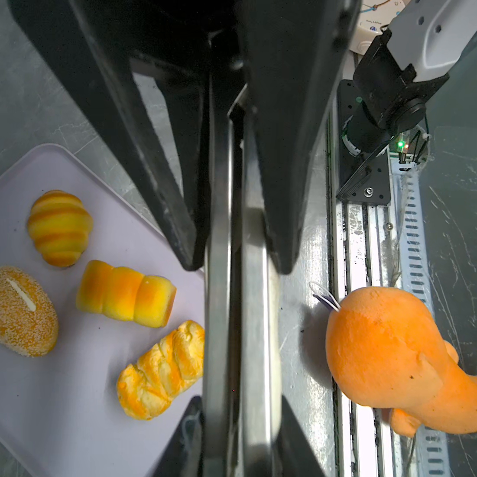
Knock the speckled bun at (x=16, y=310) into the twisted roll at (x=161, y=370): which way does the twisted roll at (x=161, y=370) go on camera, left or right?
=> right
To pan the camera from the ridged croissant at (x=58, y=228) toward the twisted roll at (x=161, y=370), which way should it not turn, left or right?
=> left
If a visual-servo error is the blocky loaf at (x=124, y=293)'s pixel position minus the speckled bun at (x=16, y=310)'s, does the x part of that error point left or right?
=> right
